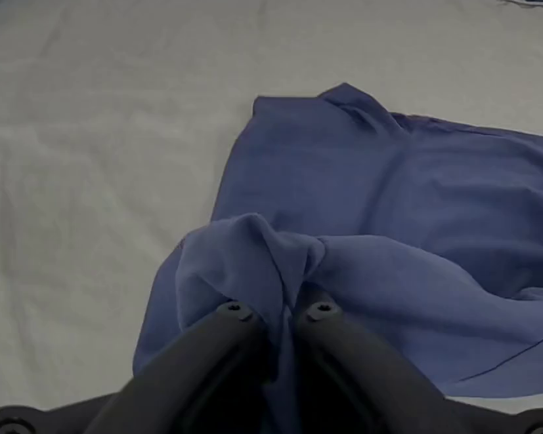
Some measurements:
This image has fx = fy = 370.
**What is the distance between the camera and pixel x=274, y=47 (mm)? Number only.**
556

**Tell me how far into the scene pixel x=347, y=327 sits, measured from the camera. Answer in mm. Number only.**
92

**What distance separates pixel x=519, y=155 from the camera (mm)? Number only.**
386

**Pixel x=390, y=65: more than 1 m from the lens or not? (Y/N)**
N

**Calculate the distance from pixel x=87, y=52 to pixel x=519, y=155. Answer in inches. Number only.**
27.0

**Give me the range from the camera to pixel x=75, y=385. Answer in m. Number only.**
0.257

